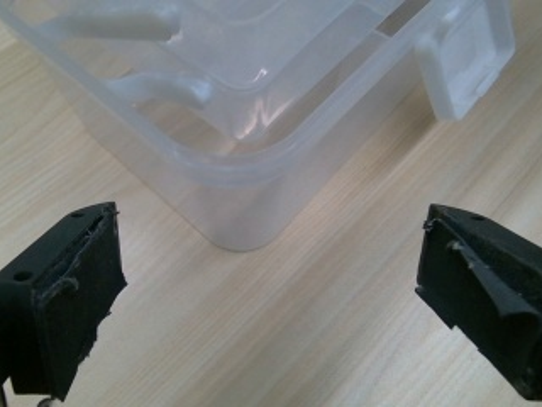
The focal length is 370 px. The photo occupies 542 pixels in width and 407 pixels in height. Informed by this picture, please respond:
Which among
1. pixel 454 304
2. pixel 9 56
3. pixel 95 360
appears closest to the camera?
pixel 454 304

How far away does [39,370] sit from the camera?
2.45 inches

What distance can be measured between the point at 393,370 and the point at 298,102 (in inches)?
7.19

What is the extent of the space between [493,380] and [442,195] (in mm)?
105

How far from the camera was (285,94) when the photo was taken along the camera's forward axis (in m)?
0.28

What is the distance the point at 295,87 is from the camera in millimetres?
279

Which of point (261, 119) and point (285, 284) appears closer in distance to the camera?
point (285, 284)

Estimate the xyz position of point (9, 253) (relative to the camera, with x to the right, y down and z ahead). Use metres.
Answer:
(-0.162, 0.031, 0.213)

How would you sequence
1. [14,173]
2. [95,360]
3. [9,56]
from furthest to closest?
1. [9,56]
2. [14,173]
3. [95,360]

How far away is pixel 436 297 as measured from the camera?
0.09 m

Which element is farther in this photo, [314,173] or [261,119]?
[261,119]

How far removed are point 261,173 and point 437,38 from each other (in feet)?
0.37

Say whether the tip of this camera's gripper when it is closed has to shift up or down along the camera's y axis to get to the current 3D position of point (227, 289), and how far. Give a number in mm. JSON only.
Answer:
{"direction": "down", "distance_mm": 41}

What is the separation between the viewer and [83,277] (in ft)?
0.24

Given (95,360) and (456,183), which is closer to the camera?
(95,360)

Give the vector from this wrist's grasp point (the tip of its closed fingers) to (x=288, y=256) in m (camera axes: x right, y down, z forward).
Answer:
(0.011, 0.024, 0.105)

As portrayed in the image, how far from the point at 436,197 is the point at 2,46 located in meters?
0.36

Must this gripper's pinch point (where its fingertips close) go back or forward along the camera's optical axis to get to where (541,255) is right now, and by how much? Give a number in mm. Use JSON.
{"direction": "back", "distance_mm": 40}

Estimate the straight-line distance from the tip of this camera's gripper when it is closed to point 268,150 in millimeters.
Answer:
42

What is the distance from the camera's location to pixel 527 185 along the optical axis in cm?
24.7

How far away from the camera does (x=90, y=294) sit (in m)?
0.08

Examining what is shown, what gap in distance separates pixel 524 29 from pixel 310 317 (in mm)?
292

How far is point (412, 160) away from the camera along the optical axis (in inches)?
9.94

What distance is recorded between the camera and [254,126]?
0.26 metres

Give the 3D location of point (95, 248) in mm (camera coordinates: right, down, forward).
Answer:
(-39, 10, 79)

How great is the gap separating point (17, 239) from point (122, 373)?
0.360ft

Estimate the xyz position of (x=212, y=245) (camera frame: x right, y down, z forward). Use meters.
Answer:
(-0.036, 0.025, 0.221)
